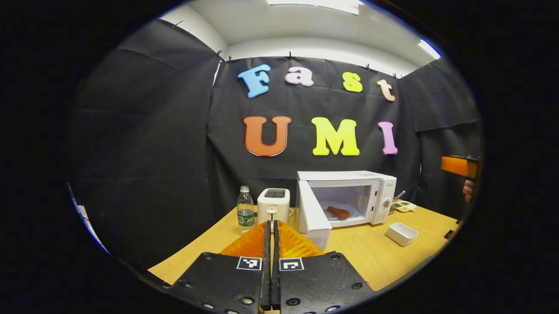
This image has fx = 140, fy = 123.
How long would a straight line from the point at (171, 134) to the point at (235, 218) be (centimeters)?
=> Approx. 62 centimeters.
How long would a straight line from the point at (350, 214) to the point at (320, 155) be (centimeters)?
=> Approx. 48 centimeters.
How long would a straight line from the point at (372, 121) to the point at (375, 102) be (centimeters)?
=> Approx. 20 centimeters.
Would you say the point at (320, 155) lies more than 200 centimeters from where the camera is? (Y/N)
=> N.
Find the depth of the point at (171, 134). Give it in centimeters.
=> Approx. 61 centimeters.
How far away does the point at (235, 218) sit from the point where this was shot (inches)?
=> Approx. 22 inches.
